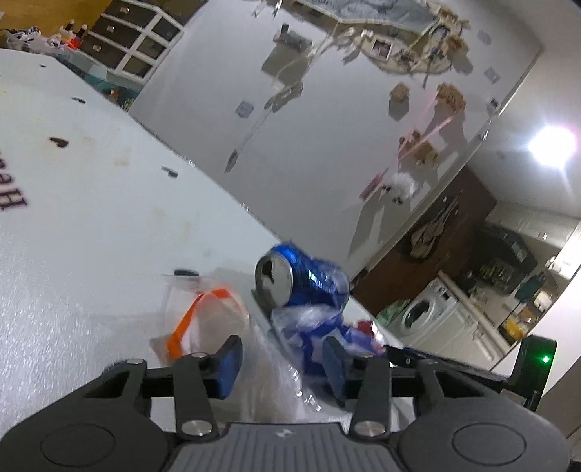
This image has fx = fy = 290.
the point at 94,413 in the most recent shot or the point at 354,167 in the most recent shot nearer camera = point at 94,413 in the most recent shot
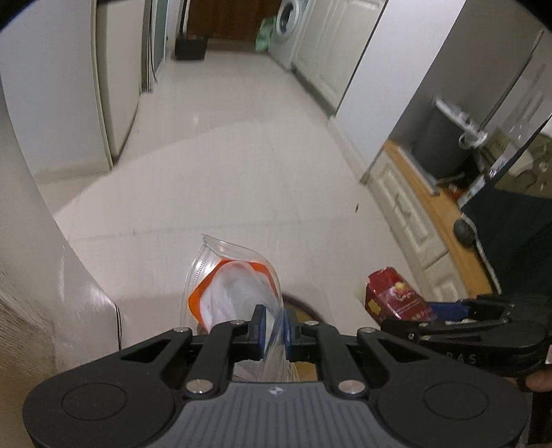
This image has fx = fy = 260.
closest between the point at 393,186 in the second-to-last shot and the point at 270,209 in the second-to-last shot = point at 393,186 in the second-to-last shot
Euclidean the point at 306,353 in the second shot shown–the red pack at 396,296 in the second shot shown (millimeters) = 154
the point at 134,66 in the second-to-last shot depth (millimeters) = 878
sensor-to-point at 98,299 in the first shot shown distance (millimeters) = 150
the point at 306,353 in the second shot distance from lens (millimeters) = 96
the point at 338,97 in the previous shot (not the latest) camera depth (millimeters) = 899
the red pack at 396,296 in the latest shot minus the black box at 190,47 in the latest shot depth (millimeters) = -1223
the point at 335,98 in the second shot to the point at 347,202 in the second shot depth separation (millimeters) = 229
